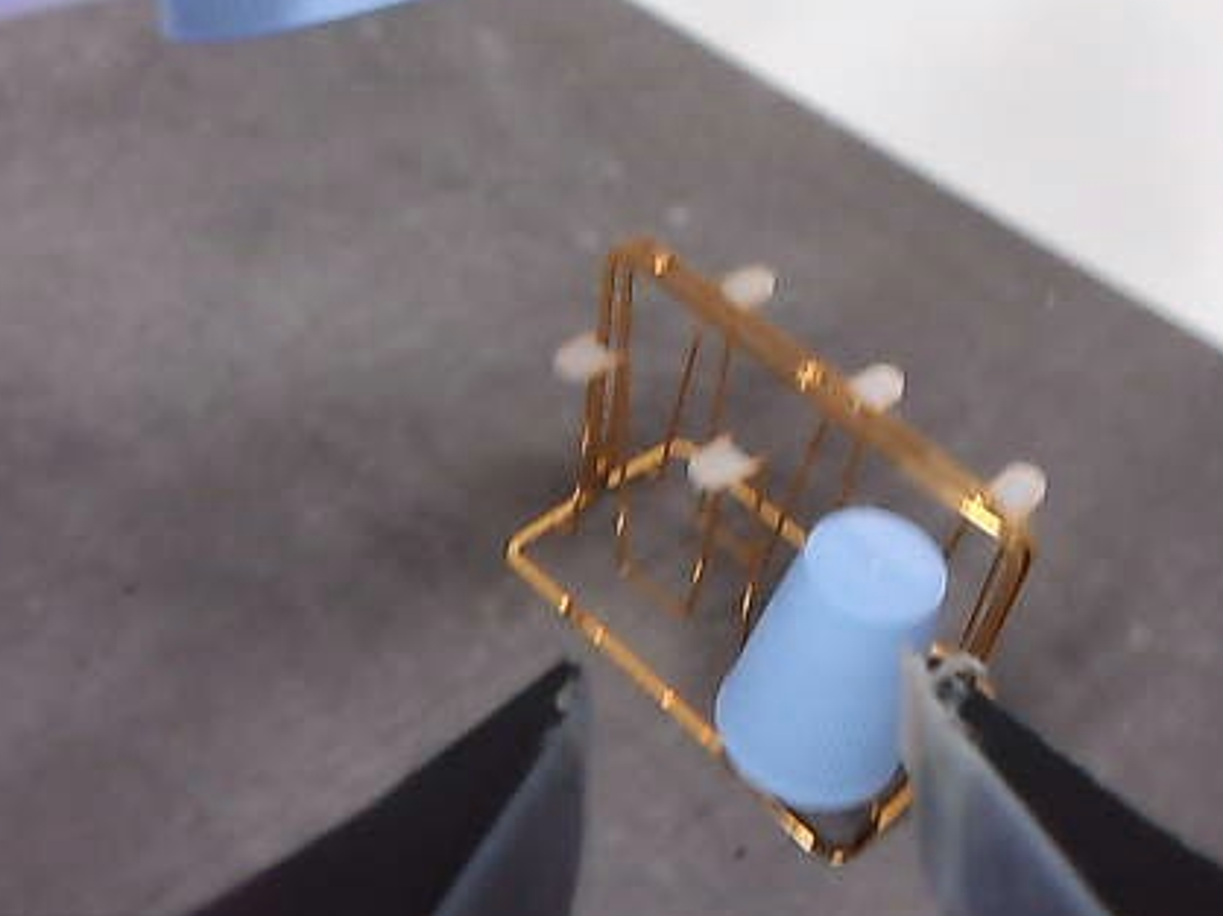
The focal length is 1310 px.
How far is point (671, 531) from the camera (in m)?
0.680
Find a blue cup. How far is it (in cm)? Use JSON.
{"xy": [811, 692], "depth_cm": 49.9}
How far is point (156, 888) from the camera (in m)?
0.504
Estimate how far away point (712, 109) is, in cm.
97.4
